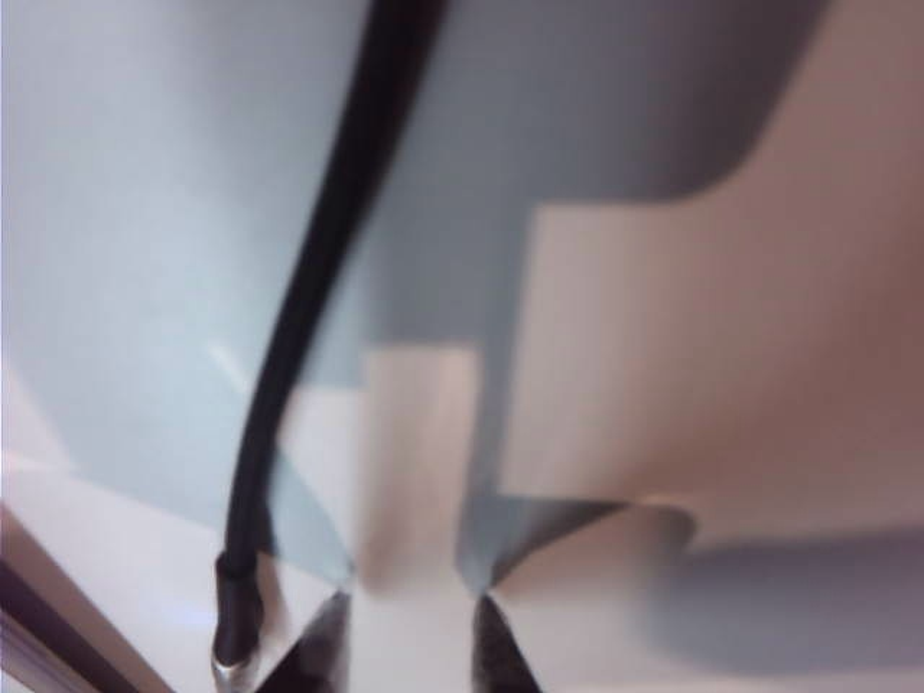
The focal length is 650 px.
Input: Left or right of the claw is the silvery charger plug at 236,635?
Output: left
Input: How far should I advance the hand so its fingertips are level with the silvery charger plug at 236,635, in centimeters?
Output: 0.7 cm
